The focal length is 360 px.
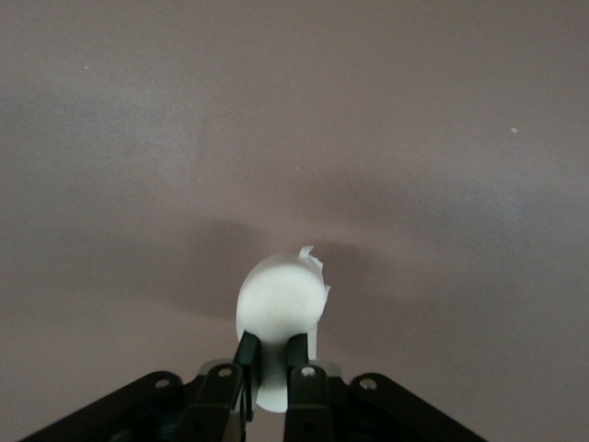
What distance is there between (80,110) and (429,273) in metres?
0.239

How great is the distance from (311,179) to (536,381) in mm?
210

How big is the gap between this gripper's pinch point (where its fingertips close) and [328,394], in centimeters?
6.1

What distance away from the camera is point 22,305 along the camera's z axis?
0.760 ft

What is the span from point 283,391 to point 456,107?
0.612 ft

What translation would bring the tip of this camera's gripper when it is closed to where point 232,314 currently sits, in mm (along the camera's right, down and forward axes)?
(-32, -3, 70)

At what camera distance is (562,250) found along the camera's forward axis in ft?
0.756

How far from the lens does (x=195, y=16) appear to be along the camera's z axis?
0.675 feet

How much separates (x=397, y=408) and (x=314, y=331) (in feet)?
0.185

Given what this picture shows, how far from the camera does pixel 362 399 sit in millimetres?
105

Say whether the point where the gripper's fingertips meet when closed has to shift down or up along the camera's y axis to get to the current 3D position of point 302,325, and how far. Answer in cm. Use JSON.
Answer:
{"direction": "up", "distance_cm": 2.1}

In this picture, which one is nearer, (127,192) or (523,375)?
(127,192)

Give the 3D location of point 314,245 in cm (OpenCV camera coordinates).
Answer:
(1.1, 1.3, 22.8)

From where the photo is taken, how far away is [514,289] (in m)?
0.234

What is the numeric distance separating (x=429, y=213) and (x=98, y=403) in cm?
19.7

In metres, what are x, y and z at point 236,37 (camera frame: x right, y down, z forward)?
(-0.035, -0.110, 0.208)

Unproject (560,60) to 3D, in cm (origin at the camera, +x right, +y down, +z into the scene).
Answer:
(15.8, -9.9, 21.2)

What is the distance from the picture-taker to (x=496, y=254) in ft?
0.756

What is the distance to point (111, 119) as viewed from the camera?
21.4 cm

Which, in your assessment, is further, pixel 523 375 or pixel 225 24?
pixel 523 375

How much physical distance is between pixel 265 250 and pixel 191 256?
4.7 cm

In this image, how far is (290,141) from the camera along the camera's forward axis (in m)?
0.217

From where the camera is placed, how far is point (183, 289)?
231 millimetres

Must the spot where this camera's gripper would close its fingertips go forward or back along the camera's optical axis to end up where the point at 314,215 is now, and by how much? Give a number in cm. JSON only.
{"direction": "forward", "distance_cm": 6.1}
